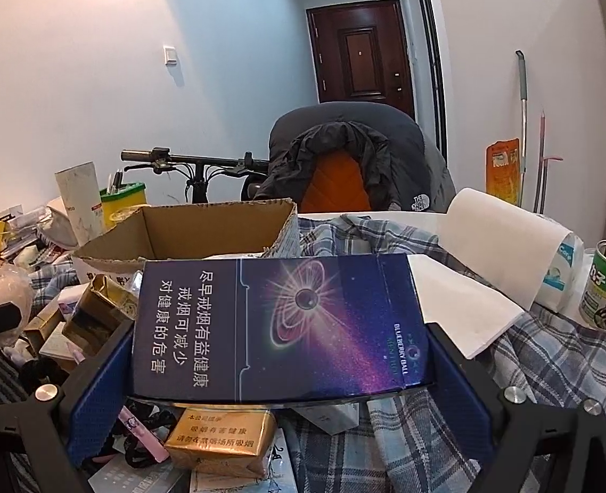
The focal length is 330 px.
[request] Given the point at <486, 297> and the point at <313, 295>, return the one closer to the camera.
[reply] point at <313, 295>
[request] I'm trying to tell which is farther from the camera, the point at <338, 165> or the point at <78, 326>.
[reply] point at <338, 165>
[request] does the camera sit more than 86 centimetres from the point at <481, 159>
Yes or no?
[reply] yes
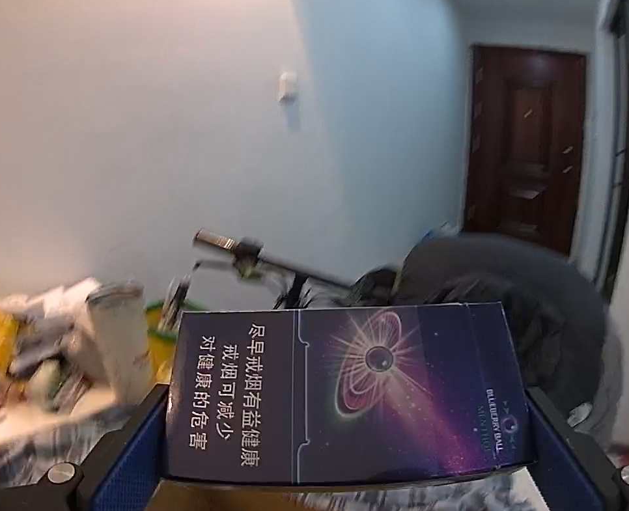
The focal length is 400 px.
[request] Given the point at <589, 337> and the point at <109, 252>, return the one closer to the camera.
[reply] point at <589, 337>
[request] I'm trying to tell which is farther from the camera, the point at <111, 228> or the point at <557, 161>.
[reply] point at <557, 161>
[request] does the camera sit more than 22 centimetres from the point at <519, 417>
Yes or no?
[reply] no
